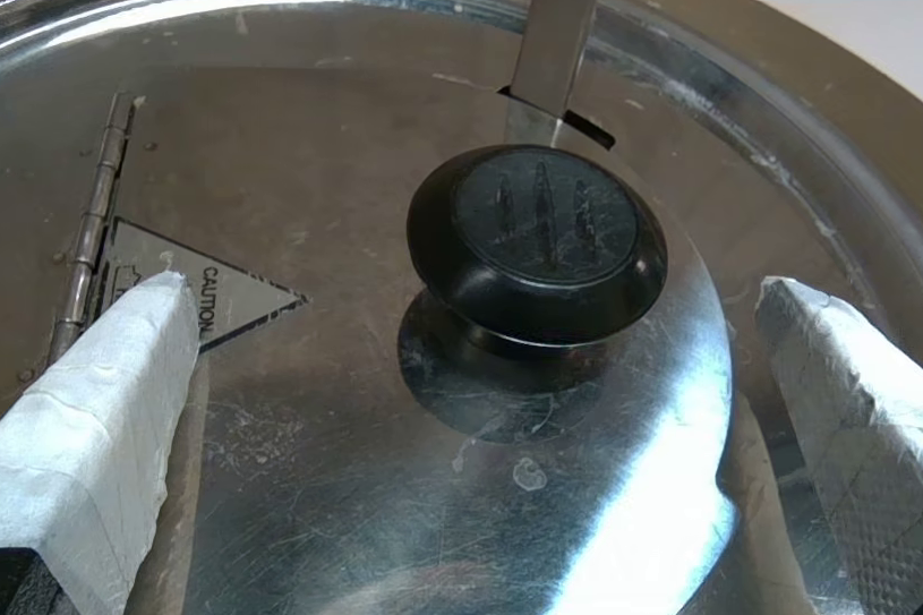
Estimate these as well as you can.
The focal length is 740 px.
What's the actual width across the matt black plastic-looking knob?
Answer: It's about 0.045m across.
